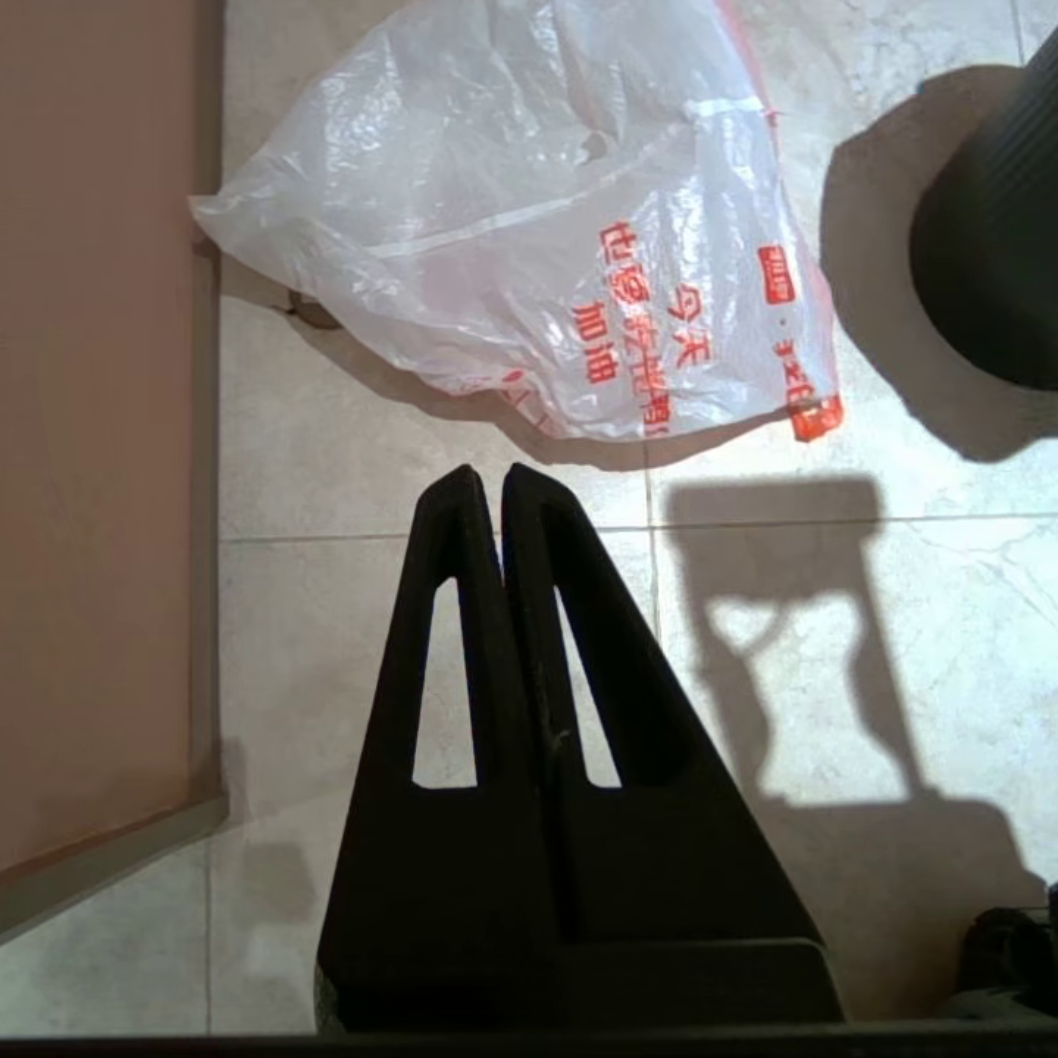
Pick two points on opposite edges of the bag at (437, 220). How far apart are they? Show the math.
Real size ≈ 37.7 cm
Edge pixels: (199, 220), (792, 220)
Size in pixels = 792 - 199 = 593 px
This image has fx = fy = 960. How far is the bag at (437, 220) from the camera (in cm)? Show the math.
Depth = focal length * real size / size in pixels = 960 * 37.7 / 593 = 61.0 cm
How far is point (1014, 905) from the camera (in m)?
0.615
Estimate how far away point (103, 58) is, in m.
0.520
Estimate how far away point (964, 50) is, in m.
0.732
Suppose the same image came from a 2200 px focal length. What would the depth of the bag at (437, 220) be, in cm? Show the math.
Depth = focal length * real size / size in pixels = 2200 * 37.7 / 593 = 139.9 cm
